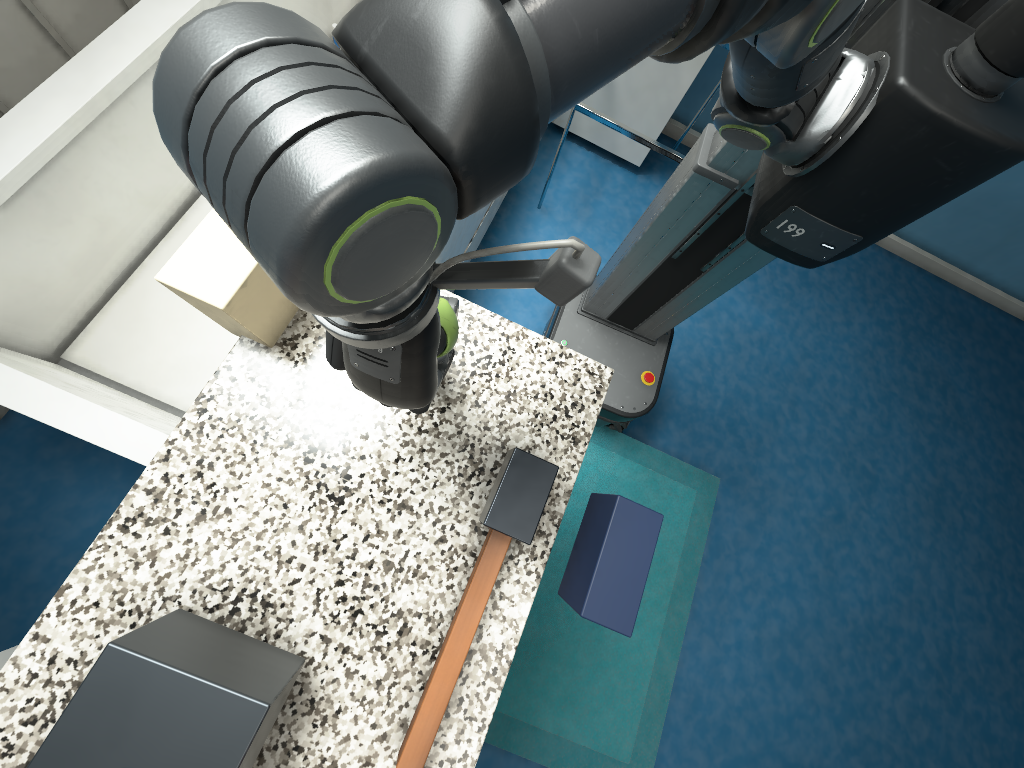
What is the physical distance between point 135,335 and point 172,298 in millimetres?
126

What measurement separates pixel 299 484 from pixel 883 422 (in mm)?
2185

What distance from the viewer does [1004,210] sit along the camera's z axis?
5.204 feet

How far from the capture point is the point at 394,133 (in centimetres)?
10.0

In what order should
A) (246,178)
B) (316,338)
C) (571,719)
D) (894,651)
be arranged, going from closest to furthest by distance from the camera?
(246,178) < (316,338) < (571,719) < (894,651)

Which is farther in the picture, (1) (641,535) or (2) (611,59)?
(1) (641,535)

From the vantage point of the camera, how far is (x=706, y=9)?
14.9 cm

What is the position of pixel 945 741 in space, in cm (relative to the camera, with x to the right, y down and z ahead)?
(151.5, 125.0, 131.2)

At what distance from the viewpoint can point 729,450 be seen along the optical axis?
1444 mm

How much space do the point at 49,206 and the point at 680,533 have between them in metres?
1.876

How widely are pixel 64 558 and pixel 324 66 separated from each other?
5.155ft

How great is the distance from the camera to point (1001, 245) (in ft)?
5.596

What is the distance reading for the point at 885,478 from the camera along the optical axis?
153.9cm

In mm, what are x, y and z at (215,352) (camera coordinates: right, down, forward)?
(-783, -83, 991)

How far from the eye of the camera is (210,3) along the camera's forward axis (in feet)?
2.952

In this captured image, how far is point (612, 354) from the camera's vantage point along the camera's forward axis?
1.182m

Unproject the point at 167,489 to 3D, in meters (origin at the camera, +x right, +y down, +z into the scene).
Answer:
(-0.323, 0.099, 0.352)

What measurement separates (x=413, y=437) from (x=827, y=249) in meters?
0.592

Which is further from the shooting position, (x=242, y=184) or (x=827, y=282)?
(x=827, y=282)

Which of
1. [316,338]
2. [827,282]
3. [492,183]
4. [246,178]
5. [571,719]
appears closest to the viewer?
[246,178]

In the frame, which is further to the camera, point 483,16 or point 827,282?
point 827,282

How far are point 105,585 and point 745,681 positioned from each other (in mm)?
1663

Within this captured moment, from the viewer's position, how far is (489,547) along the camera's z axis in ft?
1.209
